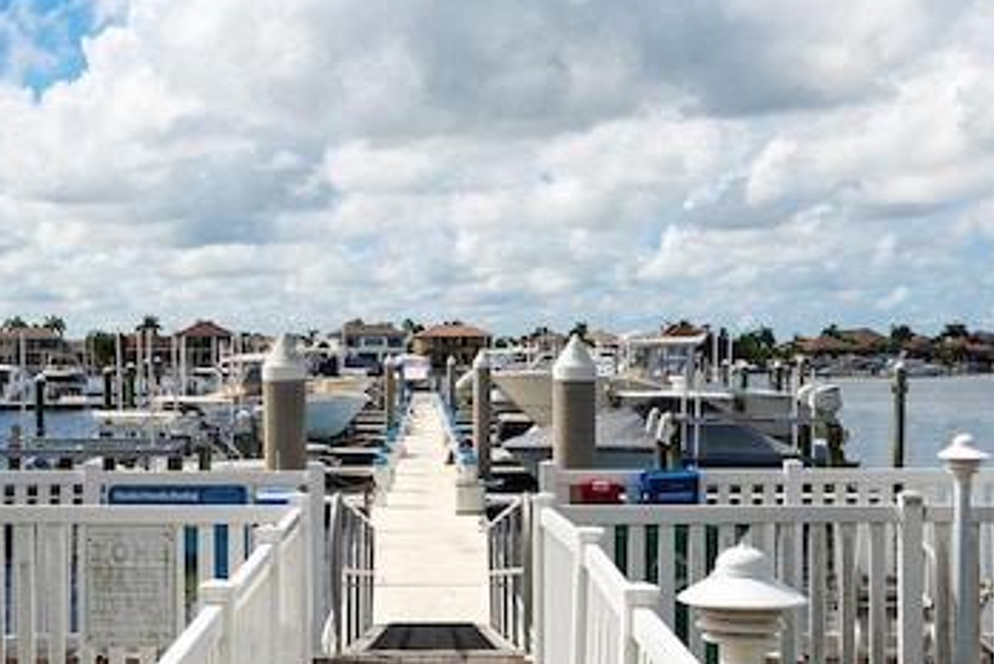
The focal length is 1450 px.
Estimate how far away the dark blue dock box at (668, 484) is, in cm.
885.2
